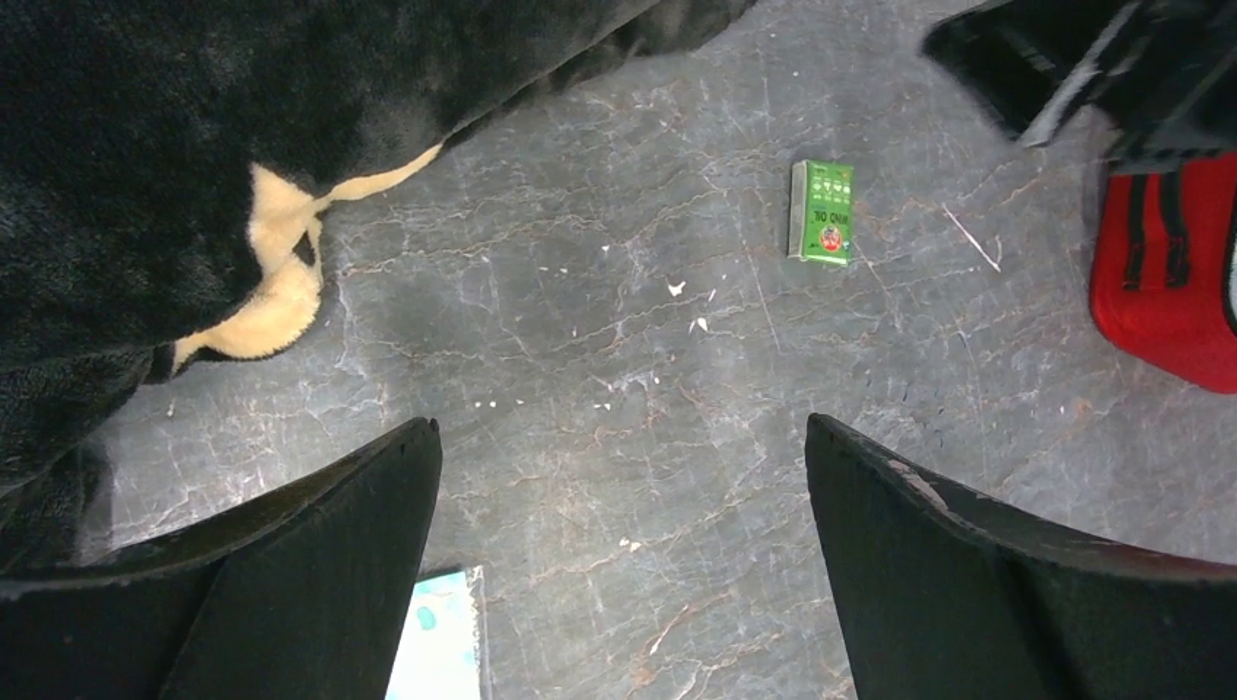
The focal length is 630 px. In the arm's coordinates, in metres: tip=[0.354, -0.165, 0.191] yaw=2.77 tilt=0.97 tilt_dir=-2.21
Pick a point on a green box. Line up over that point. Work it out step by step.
Green box: at (817, 178)
Spot straight below the gripper: (495, 402)
Offset right in the image ≈ 0.181 m
Offset up in the image ≈ 0.127 m
Image right, in the arm's axes = (cos(yaw), sin(yaw)) = (cos(2.77), sin(2.77)) = (-0.932, 0.363)
Image up, in the arm's axes = (-sin(yaw), cos(yaw)) = (-0.363, -0.932)
Move = offset right · image right + offset up · image up = 0.181 · (-0.932, 0.363) + 0.127 · (-0.363, -0.932) = (-0.215, -0.053) m
Target = tip + move = (0.354, -0.165) + (-0.215, -0.053) = (0.139, -0.218) m
Length of the move = √((-0.215)² + (-0.053)²) = 0.221 m
Lined up before the move (within 0.02 m)? 0.221 ≥ 0.02, so no
